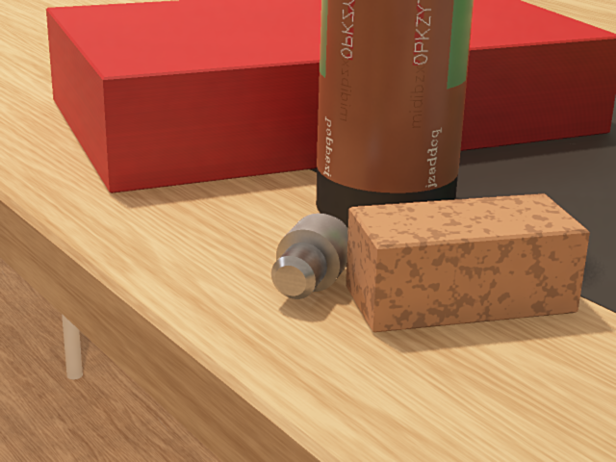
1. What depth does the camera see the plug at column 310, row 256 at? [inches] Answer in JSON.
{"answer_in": 11.5}
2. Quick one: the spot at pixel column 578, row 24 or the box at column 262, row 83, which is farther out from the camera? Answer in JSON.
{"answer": "spot at pixel column 578, row 24"}
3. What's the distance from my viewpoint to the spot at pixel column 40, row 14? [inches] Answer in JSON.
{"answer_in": 25.4}
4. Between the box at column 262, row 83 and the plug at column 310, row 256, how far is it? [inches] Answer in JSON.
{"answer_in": 4.2}
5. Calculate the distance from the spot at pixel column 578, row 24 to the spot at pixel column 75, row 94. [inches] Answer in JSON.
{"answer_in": 8.7}
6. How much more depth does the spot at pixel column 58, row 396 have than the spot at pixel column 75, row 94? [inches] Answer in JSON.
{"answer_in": 54.4}
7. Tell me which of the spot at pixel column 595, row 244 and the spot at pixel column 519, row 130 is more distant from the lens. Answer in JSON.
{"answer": "spot at pixel column 519, row 130"}
